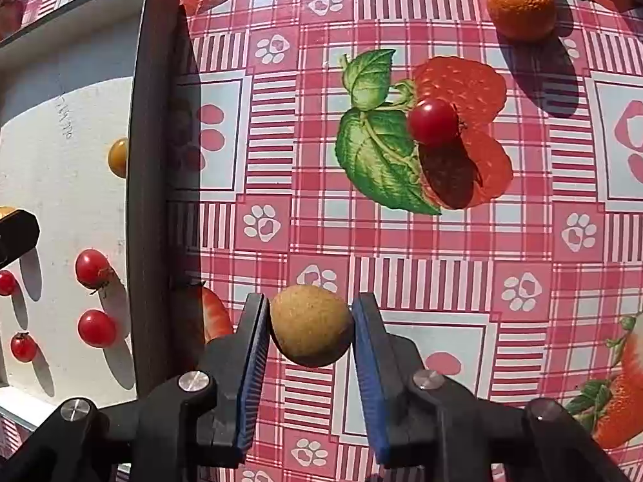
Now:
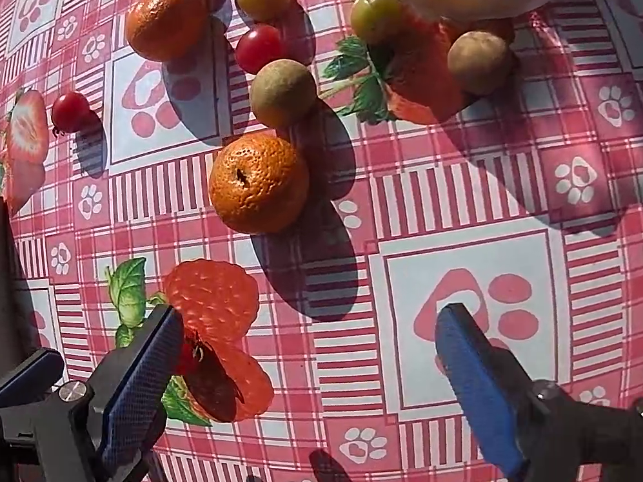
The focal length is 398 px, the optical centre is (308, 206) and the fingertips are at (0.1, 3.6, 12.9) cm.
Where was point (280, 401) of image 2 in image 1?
[518, 184]
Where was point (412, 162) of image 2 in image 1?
[606, 28]
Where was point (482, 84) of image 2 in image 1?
out of view
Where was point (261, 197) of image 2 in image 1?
[541, 3]
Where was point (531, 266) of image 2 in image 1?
out of view
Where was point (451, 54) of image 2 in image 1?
out of view
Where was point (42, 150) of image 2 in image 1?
out of view
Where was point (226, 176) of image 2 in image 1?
out of view
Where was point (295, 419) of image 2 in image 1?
[528, 202]
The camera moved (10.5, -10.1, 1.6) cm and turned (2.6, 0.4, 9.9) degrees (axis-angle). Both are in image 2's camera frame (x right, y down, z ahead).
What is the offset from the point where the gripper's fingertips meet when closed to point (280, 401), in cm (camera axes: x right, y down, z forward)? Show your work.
Same point in image 1: (518, 184)
Lens distortion: too large to triangulate
Estimated depth ≈ 15.2 cm
Right of the camera ≈ -1.2 cm
Down from the camera ≈ 8.2 cm
From the fingertips = (right, down, depth) - fingertips = (-1.2, 8.2, 15.2) - (0.1, 3.6, 12.9) = (-1.3, 4.6, 2.3) cm
Is that point where the fingertips would close? no
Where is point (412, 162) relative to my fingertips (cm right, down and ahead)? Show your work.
Same point in image 1: (606, 28)
Lens distortion: too large to triangulate
Estimated depth ≈ 14.8 cm
Right of the camera = (x - centre x) × depth / focal length = (412 - 308) × 14.8 / 398 = 3.9 cm
Down from the camera = (y - centre y) × depth / focal length = (162 - 206) × 14.8 / 398 = -1.6 cm
From the fingertips = (right, down, depth) - fingertips = (3.9, -1.6, 14.8) - (0.1, 3.6, 12.9) = (3.8, -5.2, 1.9) cm
Is that point where the fingertips would close? no
